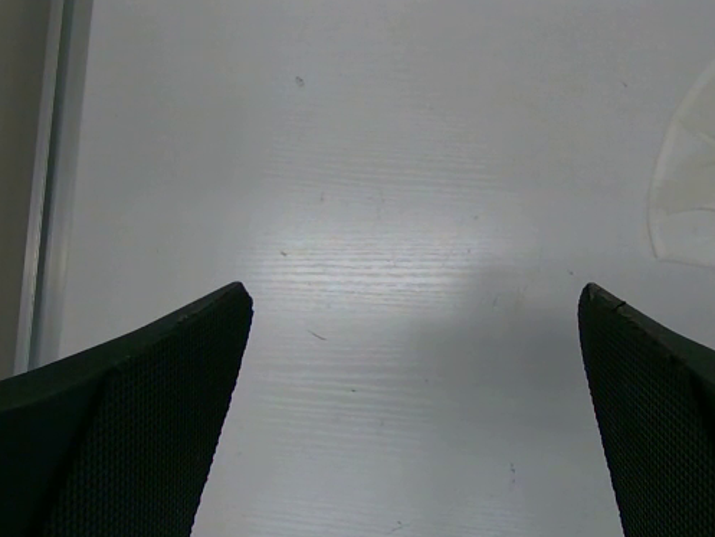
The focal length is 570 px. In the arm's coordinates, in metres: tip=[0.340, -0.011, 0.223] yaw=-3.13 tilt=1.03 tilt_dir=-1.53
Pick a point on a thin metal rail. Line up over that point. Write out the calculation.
Thin metal rail: pixel (59, 94)
Spot straight below the gripper: (443, 305)
Offset right in the image ≈ -0.276 m
Offset up in the image ≈ 0.147 m
Image right, in the arm's axes = (cos(yaw), sin(yaw)) = (cos(-3.13), sin(-3.13)) = (-1.000, -0.012)
Image up, in the arm's axes = (-sin(yaw), cos(yaw)) = (0.012, -1.000)
Move = offset right × image right + offset up × image up = -0.276 × (-1.000, -0.012) + 0.147 × (0.012, -1.000) = (0.278, -0.144) m
New position = tip + move = (0.340, -0.011) + (0.278, -0.144) = (0.618, -0.155) m
Length of the move = √(0.278² + (-0.144)²) = 0.313 m
Lined up before the move (within 0.02 m)? 0.313 ≥ 0.02, so no
